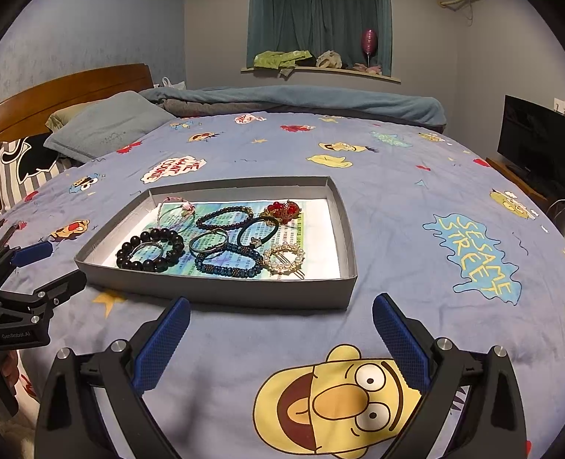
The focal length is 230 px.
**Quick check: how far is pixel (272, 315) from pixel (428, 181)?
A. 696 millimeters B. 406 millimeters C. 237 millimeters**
B

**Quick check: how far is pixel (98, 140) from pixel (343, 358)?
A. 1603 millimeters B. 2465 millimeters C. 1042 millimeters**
C

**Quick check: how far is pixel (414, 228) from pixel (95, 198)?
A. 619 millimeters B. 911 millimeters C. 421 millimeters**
A

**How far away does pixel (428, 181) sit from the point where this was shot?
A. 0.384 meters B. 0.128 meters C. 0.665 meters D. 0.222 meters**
A

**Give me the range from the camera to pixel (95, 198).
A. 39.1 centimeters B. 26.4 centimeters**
A

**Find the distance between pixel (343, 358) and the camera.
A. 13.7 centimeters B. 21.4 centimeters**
A

